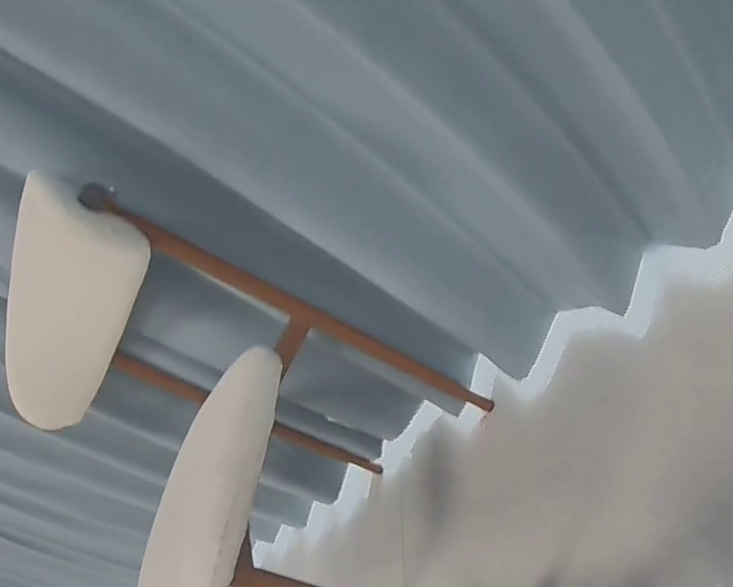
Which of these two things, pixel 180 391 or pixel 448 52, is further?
pixel 180 391

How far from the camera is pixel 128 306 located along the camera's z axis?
0.694 m

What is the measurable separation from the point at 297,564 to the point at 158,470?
0.447m

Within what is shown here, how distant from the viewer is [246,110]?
0.576 meters

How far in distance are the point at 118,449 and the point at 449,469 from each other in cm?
72.8

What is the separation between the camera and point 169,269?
0.788 meters

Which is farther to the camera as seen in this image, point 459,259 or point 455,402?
point 455,402

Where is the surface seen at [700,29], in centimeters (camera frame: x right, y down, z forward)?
(37.1, -35.7, 44.4)

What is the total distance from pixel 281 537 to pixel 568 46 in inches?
54.43

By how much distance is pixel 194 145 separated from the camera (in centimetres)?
55.4

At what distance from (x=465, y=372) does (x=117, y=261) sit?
60.2 cm

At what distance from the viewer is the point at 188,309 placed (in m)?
0.805

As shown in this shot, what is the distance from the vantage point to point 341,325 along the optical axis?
696 mm

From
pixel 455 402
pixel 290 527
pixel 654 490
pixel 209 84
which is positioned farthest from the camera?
pixel 290 527

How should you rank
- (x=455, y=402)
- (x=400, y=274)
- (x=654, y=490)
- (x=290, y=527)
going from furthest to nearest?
(x=290, y=527) > (x=455, y=402) > (x=400, y=274) > (x=654, y=490)

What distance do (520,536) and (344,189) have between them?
1.835 feet

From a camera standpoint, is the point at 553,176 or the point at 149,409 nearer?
the point at 553,176

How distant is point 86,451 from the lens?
94.8 cm

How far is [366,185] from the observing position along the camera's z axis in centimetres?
63.6

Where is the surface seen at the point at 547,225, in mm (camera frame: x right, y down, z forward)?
(224, -94, 559)

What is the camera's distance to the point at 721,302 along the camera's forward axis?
0.520 meters

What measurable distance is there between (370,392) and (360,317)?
0.225 meters

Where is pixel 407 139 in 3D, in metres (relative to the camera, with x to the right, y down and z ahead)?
(0.043, -0.187, 0.564)
